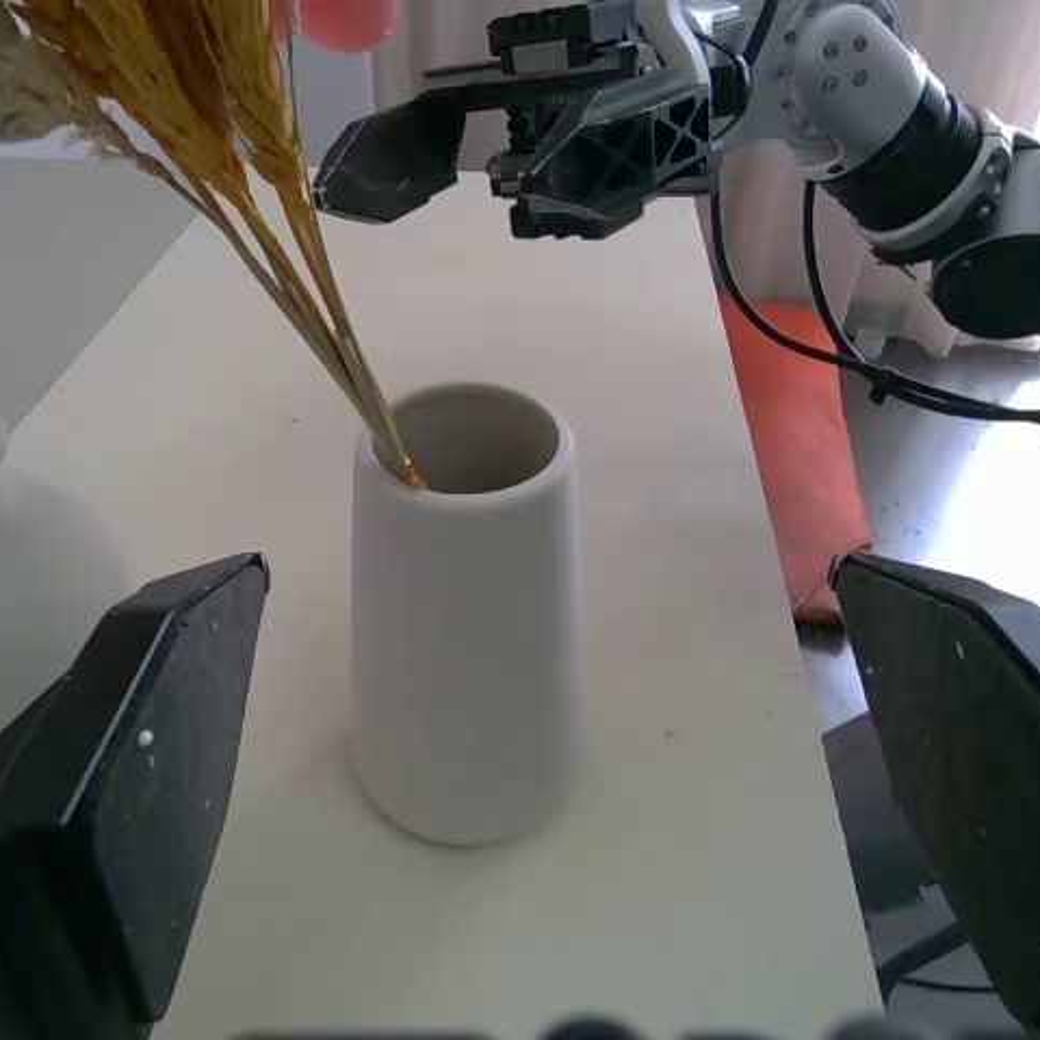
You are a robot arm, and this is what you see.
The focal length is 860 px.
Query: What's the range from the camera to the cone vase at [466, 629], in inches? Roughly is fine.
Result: Relative to the camera, the cone vase at [466, 629] sits at a depth of 9 inches.
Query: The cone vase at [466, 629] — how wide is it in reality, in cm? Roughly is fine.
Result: The estimated width of the cone vase at [466, 629] is 6 centimeters.
